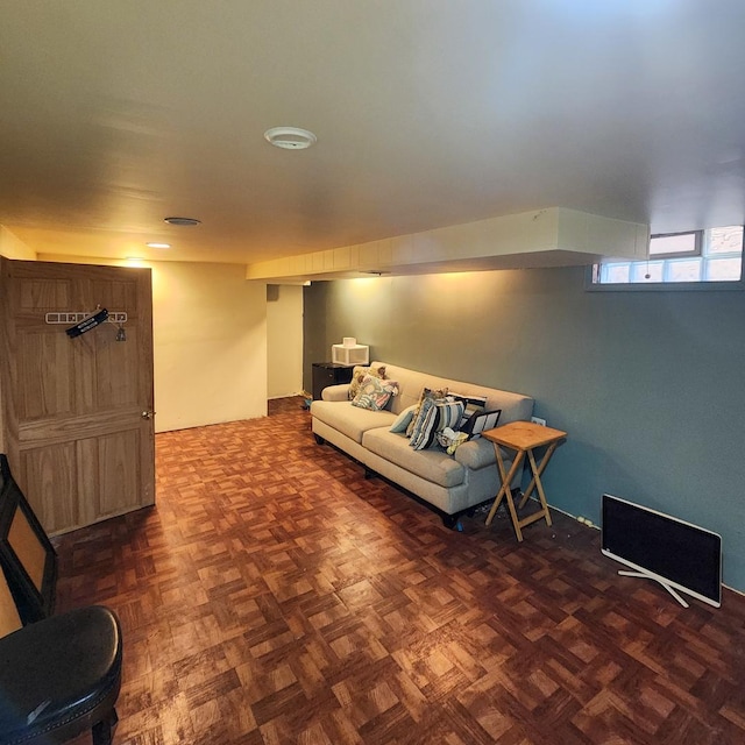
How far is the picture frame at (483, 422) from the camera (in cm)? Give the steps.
Endpoints: (462, 432), (500, 410)
Real size: about 34.6 cm
Apparent size = sqrt((500 - 462)^2 + (432 - 410)^2) = 44 px
Focal length: about 440 px
Depth = focal length * real size / apparent size = 440 * 34.6 / 44 = 346.0 cm
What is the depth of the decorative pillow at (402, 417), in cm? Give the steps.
Endpoints: (414, 404), (399, 433)
Real size: about 29.5 cm
Apparent size = sqrt((414 - 399)^2 + (433 - 404)^2) = 33 px
Depth = focal length * real size / apparent size = 440 * 29.5 / 33 = 393.3 cm
